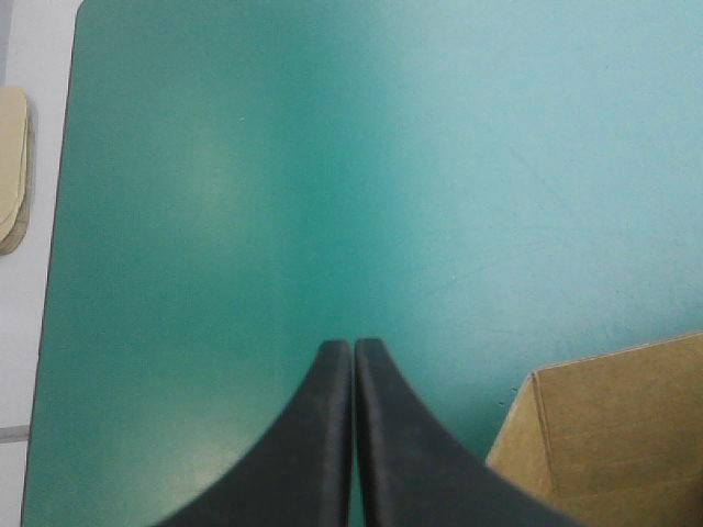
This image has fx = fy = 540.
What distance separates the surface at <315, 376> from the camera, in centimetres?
It's roughly 9.8 centimetres from the lens.

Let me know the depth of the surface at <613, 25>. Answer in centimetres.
The camera is 47.4 centimetres from the surface at <613, 25>.

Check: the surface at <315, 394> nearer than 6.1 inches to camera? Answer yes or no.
yes

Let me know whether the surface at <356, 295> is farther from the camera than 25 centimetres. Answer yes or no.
yes

